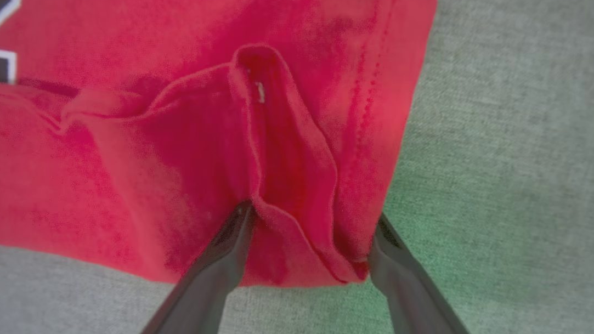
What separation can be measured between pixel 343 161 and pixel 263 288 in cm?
6.1

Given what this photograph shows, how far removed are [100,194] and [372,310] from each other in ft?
0.370

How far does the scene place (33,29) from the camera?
94 mm

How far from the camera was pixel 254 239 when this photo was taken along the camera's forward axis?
9.7 centimetres

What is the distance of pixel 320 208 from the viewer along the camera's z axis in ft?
0.290

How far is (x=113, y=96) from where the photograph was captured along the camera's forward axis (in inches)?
3.59

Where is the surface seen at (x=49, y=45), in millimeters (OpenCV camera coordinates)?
(-90, -44, 94)

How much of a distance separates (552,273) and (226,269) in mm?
113

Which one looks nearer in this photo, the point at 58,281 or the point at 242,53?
the point at 242,53

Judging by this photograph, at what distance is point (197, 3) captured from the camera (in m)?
0.087

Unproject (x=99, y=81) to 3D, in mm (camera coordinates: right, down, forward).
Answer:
(-70, -30, 95)

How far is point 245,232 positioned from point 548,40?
0.116m

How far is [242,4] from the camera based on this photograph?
85 mm

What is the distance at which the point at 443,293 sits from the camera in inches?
3.83

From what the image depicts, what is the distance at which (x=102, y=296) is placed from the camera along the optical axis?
11.5cm

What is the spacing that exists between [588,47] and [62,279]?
0.218 m

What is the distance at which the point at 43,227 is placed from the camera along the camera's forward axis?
10.5 centimetres

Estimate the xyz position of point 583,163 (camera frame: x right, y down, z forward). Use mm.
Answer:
(97, -1, 85)

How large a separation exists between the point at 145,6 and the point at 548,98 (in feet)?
0.451

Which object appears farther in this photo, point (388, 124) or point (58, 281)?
point (58, 281)
